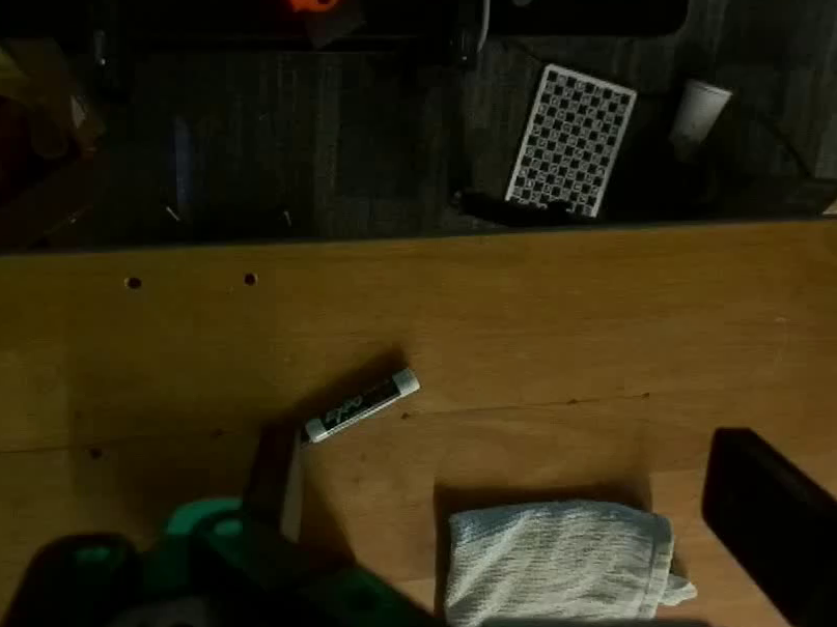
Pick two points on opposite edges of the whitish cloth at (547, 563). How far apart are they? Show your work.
Physical size: about 19.4 cm
Edge pixels: (450, 570), (672, 555)
Size in pixels = sqrt((672 - 450)^2 + (570 - 555)^2) = 223 px
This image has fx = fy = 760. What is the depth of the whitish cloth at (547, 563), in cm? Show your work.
Distance = focal length * physical size / size in pixels = 760 * 19.4 / 223 = 66.1 cm
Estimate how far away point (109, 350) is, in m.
0.54
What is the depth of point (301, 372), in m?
0.58
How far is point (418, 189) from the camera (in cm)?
147.1
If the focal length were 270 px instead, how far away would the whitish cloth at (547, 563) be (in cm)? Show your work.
Distance = focal length * physical size / size in pixels = 270 * 19.4 / 223 = 23.5 cm
